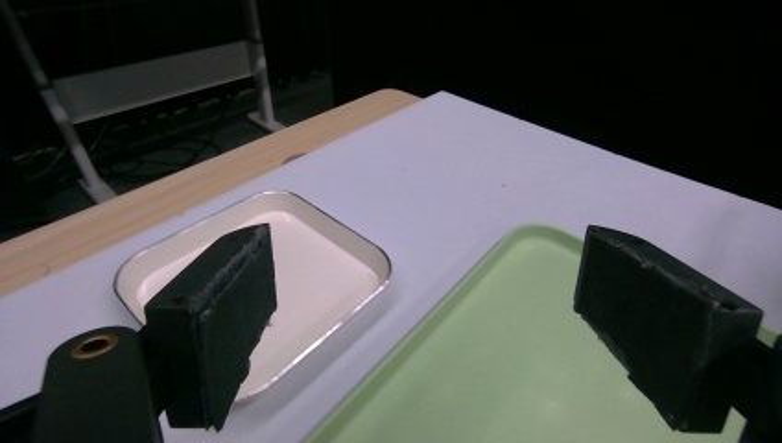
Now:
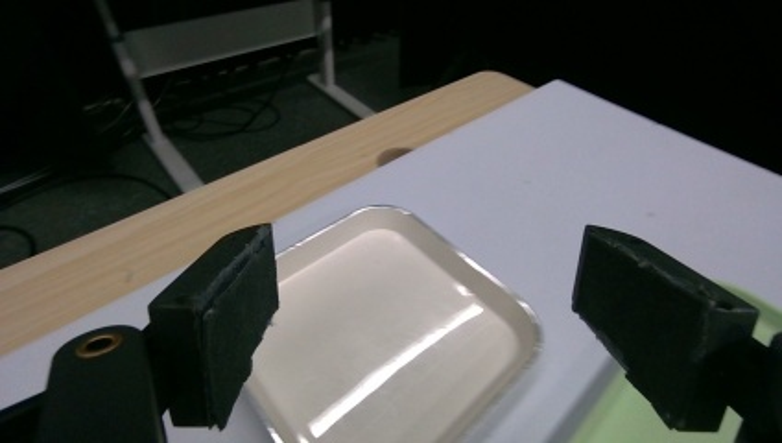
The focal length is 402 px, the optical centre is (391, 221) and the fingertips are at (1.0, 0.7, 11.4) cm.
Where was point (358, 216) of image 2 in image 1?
[252, 201]
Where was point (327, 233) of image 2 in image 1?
[222, 216]
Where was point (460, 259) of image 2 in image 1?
[337, 226]
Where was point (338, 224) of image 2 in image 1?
[232, 208]
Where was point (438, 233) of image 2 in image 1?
[320, 209]
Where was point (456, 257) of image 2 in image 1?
[334, 225]
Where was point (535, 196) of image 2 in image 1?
[410, 179]
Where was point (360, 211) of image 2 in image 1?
[254, 196]
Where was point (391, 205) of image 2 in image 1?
[283, 190]
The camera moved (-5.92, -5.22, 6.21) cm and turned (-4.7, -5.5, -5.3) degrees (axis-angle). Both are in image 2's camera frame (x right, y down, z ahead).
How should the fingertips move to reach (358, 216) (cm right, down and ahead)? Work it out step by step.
Same point in image 1: (252, 201)
Lens distortion: small
Corrected for the turn = (252, 201) rotated by (4.7, 5.5, 5.3) degrees = (297, 158)
Disparity in x = 297 - 358 = -61 px
Pixels from centre = 297 - 391 = -94 px
Depth = (focal length · move right - pixels from centre · move ahead) / disparity = (402 · (-5.92) - (-94) · 6.21) / (-61) = (-2379.84 - (-583.74)) / (-61) = -1796.1 / (-61) = 29.4 cm
Right of the camera = (x - centre x) · depth / focal length = (358 - 391) · 29.4 / 402 = -2.4 cm
Down from the camera = (y - centre y) · depth / focal length = (216 - 221) · 29.4 / 402 = -0.4 cm
Offset = (right, down, depth) - fingertips = (-2.4, -0.4, 29.4) - (1.0, 0.7, 11.4) = (-3.4, -1.1, 18.0) cm
Would closing now pinch that exact spot? no
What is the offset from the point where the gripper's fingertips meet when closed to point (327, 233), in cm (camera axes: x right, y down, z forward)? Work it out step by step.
Same point in image 1: (222, 216)
Lens distortion: small
Corrected for the turn = (222, 216) rotated by (4.7, 5.5, 5.3) degrees = (268, 170)
Disparity in y = 170 - 233 = -63 px
Pixels from centre = 170 - 221 = -51 px
Depth = (focal length · move down - pixels from centre · move ahead) / disparity = (402 · (-5.22) - (-51) · 6.21) / (-63) = (-2098.44 - (-316.71)) / (-63) = -1781.73 / (-63) = 28.3 cm
Right of the camera = (x - centre x) · depth / focal length = (327 - 391) · 28.3 / 402 = -4.5 cm
Down from the camera = (y - centre y) · depth / focal length = (233 - 221) · 28.3 / 402 = 0.8 cm
Offset = (right, down, depth) - fingertips = (-4.5, 0.8, 28.3) - (1.0, 0.7, 11.4) = (-5.5, 0.1, 16.9) cm
Would closing now pinch that exact spot? no
